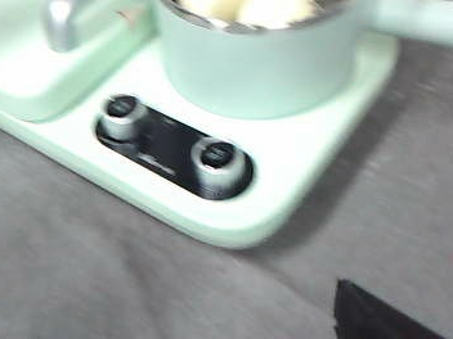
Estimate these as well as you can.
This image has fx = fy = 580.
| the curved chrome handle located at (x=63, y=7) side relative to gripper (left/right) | left |
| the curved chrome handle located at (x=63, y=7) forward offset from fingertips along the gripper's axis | 13.8 in |
